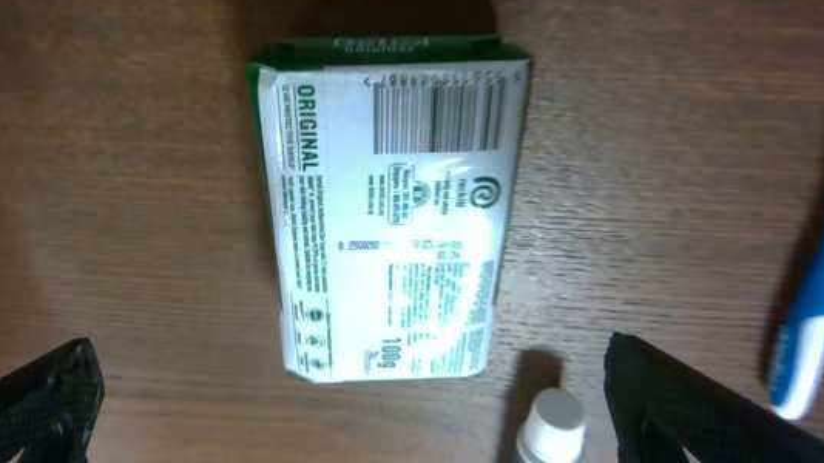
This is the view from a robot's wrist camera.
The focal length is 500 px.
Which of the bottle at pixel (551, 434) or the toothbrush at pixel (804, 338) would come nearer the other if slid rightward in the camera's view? the bottle
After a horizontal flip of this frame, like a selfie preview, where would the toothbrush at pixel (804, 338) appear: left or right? left
